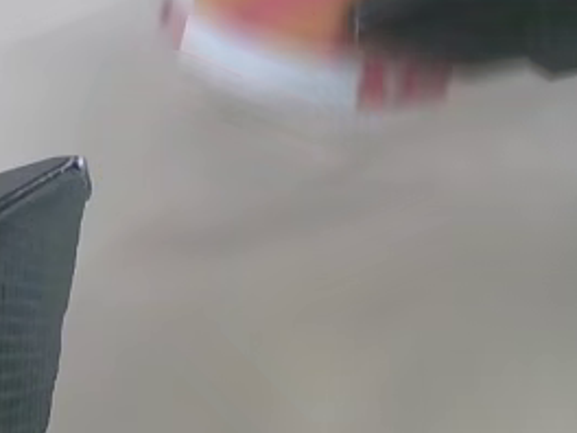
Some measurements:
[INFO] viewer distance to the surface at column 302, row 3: 18.0cm.
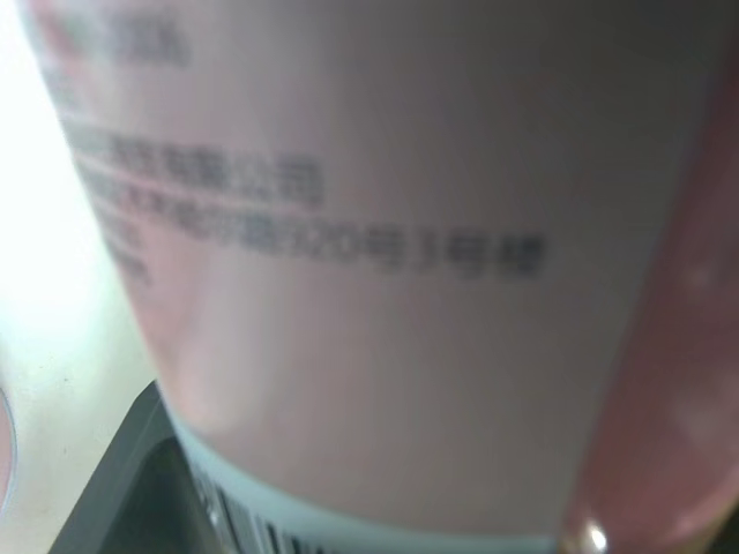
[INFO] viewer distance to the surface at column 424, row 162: 4.9cm.
